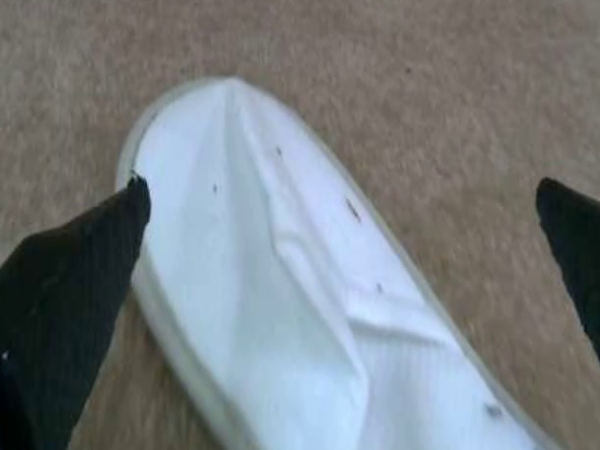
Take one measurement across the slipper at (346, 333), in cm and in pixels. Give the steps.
Actual size ~ 9.9 cm
Opposite edges: (216, 438), (420, 275)
Size in pixels = sqrt((420 - 216)**2 + (438 - 275)**2) = 261 px
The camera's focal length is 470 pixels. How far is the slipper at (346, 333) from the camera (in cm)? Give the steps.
Distance = focal length * actual size / size in pixels = 470 * 9.9 / 261 = 17.8 cm
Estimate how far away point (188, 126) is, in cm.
22.4
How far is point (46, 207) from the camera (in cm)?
22.5
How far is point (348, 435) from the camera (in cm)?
15.6
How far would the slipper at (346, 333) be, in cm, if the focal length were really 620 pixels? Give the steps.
Distance = focal length * actual size / size in pixels = 620 * 9.9 / 261 = 23.5 cm
